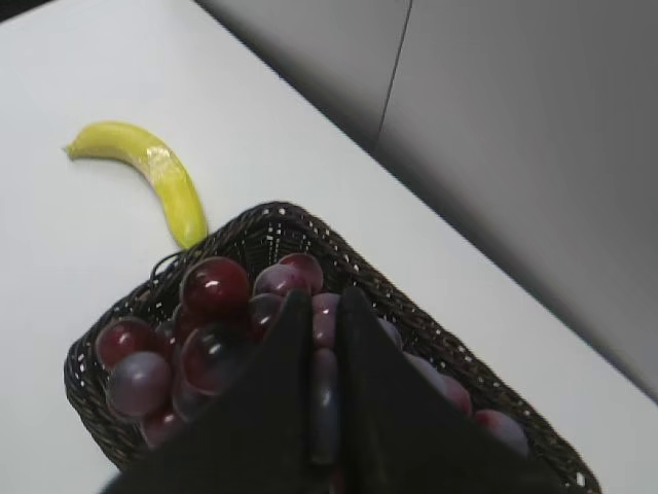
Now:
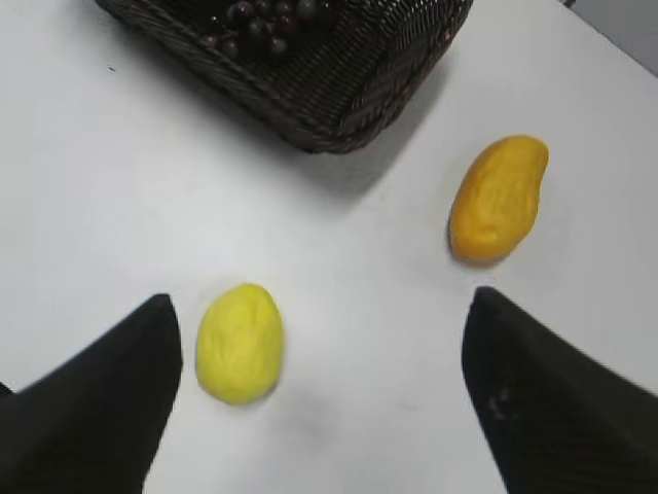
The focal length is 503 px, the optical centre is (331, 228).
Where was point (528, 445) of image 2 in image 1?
on the gripper
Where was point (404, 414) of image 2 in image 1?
out of view
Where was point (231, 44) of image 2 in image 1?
out of view
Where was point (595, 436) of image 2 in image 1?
on the gripper
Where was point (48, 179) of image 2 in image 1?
out of view
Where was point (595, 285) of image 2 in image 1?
out of view
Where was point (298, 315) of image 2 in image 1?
out of view
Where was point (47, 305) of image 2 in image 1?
out of view
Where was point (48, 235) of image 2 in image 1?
out of view
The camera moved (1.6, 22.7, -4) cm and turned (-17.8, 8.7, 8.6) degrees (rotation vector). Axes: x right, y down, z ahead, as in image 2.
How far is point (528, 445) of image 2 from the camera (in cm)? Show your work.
Same point in image 1: it moves with the camera, so can't triangulate
Depth by eye ≈ 9.2 cm
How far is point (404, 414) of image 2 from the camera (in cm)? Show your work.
Same point in image 1: out of view, so can't triangulate
Depth by eye ≈ 39.2 cm
